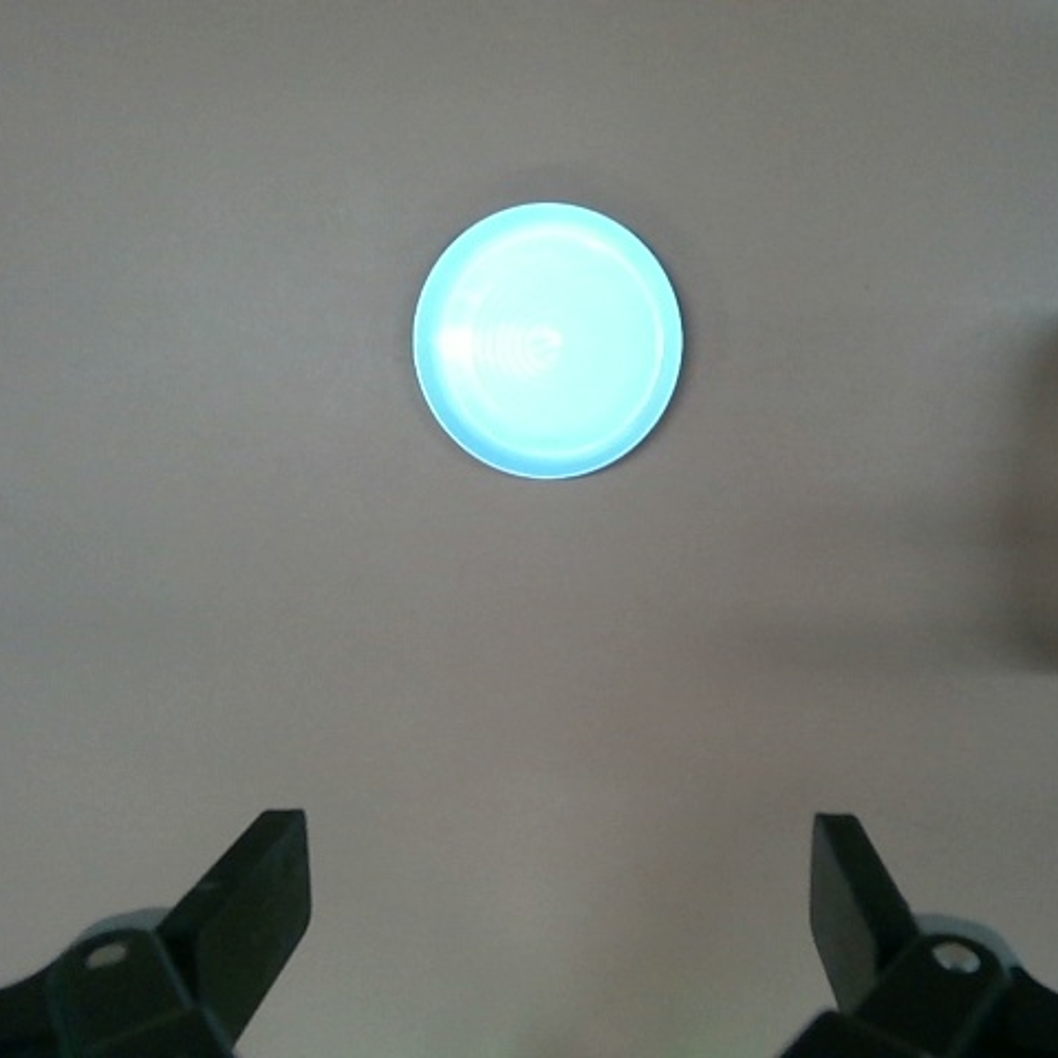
I'm curious how wide the light blue plate is.
Answer: around 183 mm
What depth would a depth sensor at the camera report for the light blue plate?
Answer: around 593 mm
